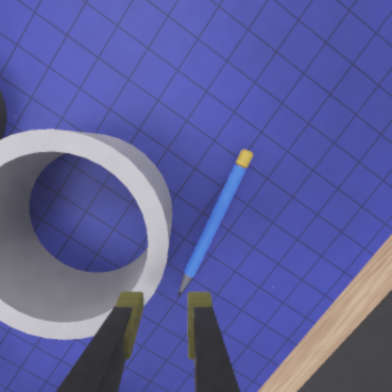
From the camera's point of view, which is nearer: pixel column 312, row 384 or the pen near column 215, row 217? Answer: Going with the pen near column 215, row 217.
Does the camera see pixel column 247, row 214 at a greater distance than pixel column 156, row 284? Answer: Yep.
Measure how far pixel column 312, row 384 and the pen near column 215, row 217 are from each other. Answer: Around 58.8cm.
